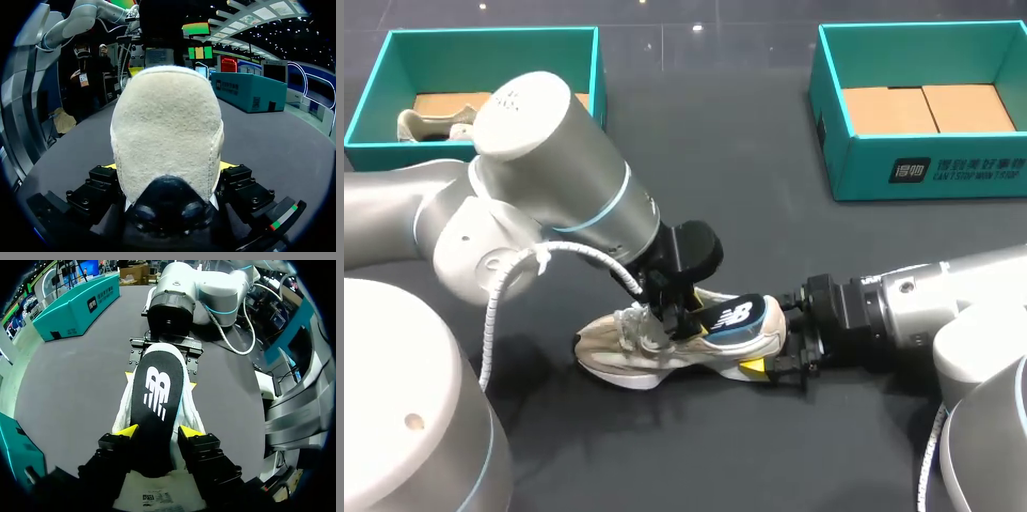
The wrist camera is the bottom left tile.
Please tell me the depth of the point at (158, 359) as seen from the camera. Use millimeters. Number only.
122

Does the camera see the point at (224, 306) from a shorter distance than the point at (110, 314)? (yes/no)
Yes

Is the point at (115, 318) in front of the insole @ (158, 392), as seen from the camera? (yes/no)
No

